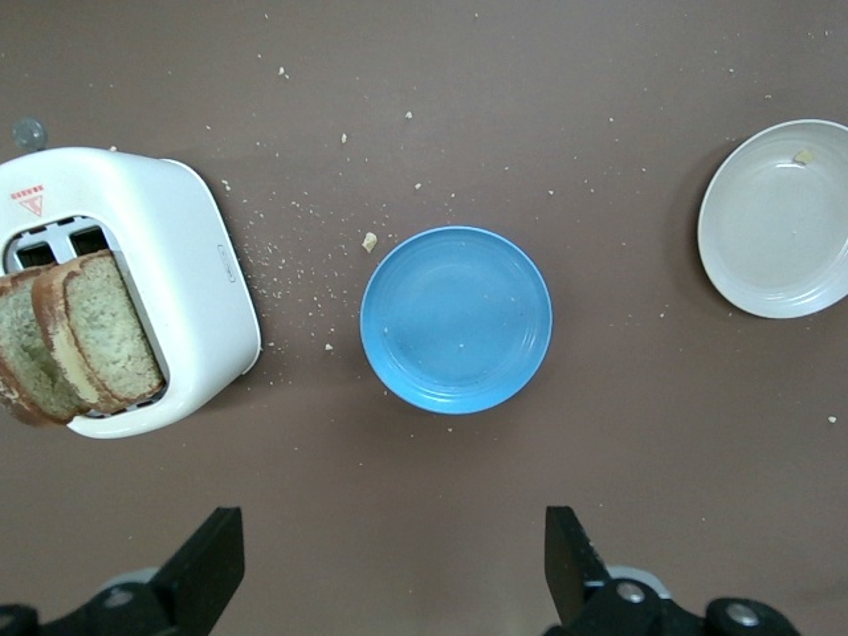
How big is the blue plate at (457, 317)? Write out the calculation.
Physical span ≈ 19.6 cm
Edge pixels: (388, 387), (522, 253)
Span in pixels = √((522 − 388)² + (387 − 253)²) = 190 px
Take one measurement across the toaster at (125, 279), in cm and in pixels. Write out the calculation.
Physical span ≈ 21.4 cm
Edge pixels: (75, 147), (179, 419)
Span in pixels = √((179 − 75)² + (419 − 147)²) = 291 px
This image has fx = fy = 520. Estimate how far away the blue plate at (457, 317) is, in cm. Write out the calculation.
Distance from the camera = focal length × physical span / span in pixels = 520 × 19.6 / 190 = 53.6 cm
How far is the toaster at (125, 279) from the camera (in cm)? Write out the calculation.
Distance from the camera = focal length × physical span / span in pixels = 520 × 21.4 / 291 = 38.2 cm
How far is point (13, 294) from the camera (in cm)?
33.8
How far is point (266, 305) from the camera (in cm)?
54.6
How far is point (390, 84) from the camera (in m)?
0.502
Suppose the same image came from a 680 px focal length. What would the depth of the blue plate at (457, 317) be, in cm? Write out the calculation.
Distance from the camera = focal length × physical span / span in pixels = 680 × 19.6 / 190 = 70.1 cm
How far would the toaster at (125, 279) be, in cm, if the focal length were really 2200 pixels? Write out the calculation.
Distance from the camera = focal length × physical span / span in pixels = 2200 × 21.4 / 291 = 161.8 cm
